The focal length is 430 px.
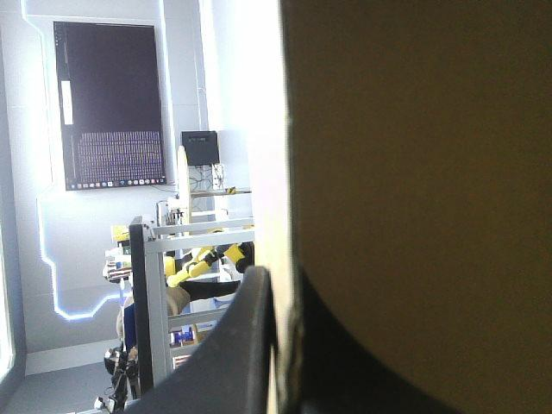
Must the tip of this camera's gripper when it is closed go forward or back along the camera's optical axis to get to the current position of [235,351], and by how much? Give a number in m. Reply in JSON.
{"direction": "back", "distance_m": 0.044}

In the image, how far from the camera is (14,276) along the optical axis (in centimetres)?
488.1

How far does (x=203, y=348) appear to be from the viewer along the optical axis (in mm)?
78

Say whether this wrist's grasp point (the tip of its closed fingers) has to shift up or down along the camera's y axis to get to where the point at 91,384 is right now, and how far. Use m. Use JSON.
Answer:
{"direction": "down", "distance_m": 2.177}

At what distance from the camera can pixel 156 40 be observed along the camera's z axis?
5249mm

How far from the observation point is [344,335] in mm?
81

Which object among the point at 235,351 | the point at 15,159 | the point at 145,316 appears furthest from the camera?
the point at 15,159

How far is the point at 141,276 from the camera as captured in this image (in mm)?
1946

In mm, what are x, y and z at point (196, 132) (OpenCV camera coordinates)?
(-957, -669, 5336)

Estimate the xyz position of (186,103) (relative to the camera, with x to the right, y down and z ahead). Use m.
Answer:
(-1.079, -1.041, 5.366)

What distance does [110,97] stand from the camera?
16.902ft

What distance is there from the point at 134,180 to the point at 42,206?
1066mm

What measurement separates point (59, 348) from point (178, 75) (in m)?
3.586

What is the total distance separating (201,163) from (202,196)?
425 millimetres

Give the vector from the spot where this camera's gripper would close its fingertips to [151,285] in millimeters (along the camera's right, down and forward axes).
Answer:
(-566, 436, 1874)

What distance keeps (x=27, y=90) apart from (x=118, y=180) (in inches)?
55.92

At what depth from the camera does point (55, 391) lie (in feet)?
15.428

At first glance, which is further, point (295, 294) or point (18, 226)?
point (18, 226)

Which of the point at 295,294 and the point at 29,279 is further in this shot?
the point at 29,279

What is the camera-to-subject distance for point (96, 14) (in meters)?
5.082

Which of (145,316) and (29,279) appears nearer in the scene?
(145,316)

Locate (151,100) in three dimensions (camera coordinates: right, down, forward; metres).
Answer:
(-1.492, -1.052, 5.269)

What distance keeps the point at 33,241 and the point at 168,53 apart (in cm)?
276.0

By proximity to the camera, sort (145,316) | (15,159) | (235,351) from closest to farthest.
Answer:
(235,351) < (145,316) < (15,159)

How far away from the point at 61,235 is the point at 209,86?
2514 millimetres

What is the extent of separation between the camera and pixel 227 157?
515.1cm

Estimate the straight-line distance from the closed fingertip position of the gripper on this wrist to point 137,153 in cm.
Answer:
541.4
